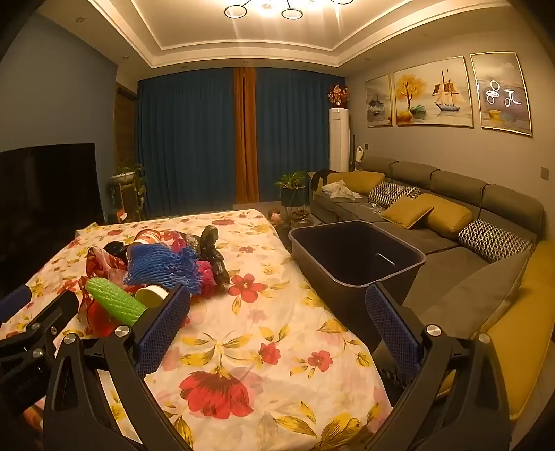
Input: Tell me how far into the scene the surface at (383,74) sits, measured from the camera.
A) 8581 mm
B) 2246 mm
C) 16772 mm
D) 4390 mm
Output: B
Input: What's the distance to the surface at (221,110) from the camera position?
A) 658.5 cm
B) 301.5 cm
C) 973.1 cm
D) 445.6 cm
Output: B
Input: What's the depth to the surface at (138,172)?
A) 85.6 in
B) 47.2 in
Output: A
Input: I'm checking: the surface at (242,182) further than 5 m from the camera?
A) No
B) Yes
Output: A
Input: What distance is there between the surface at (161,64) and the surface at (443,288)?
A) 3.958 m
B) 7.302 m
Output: A
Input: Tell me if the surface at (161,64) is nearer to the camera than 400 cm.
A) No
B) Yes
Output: B
